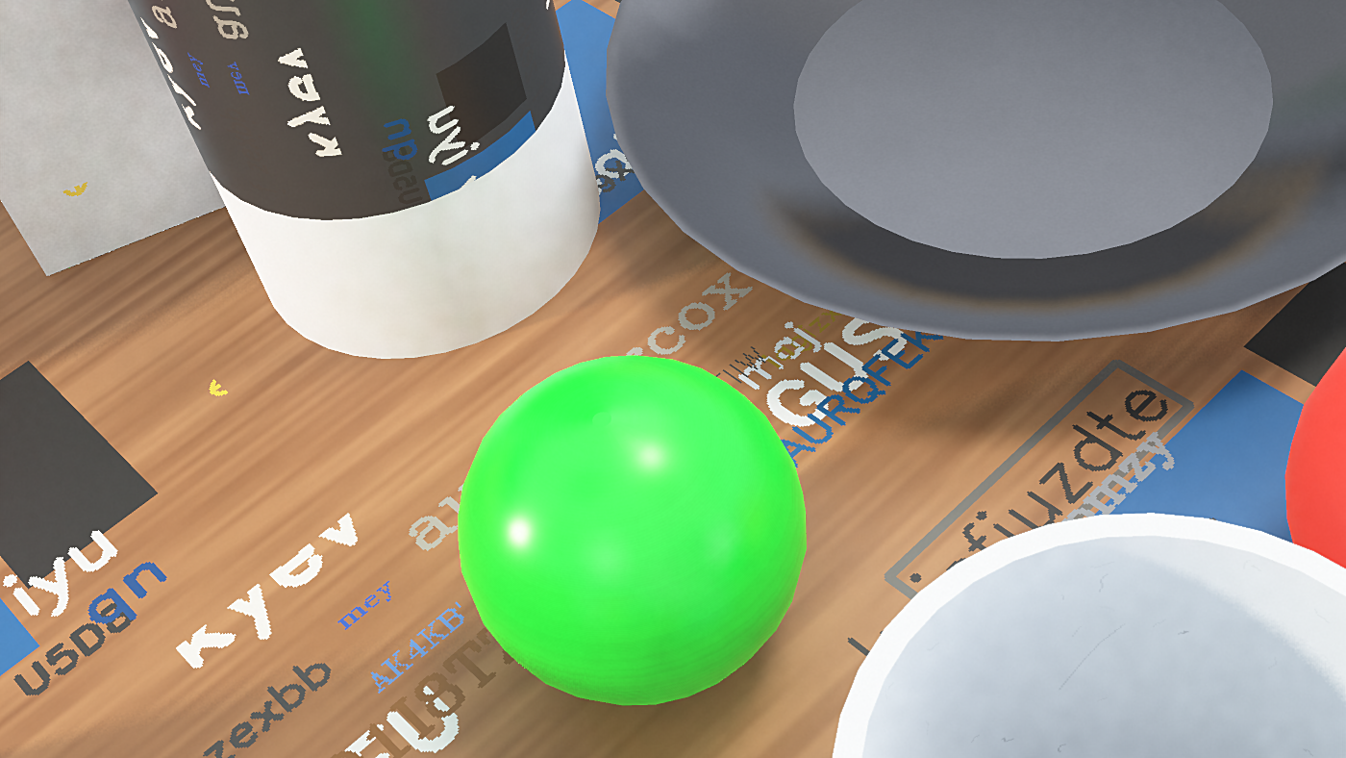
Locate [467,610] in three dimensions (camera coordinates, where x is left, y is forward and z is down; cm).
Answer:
(3.7, 30.7, 4.2)

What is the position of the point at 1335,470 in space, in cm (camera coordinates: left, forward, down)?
(-9.6, 24.7, 1.3)

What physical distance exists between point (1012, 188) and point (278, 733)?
180mm

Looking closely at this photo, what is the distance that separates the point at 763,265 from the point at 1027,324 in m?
0.051

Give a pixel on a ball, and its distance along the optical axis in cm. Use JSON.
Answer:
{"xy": [632, 530], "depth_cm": 25.0}

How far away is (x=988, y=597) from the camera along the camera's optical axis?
0.627 feet

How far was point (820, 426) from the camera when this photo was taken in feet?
1.059

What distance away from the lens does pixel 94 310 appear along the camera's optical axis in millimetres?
373

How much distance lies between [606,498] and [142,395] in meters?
0.145

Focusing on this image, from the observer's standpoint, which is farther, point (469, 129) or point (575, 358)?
point (575, 358)

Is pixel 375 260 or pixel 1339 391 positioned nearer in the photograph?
pixel 1339 391

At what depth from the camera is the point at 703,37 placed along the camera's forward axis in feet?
1.250

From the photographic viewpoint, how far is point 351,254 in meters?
0.328

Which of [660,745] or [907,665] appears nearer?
[907,665]

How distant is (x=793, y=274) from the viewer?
0.320 metres

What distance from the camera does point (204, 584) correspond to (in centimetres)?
32.0

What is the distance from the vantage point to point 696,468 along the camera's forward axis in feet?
0.833

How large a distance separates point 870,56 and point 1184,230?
0.286ft
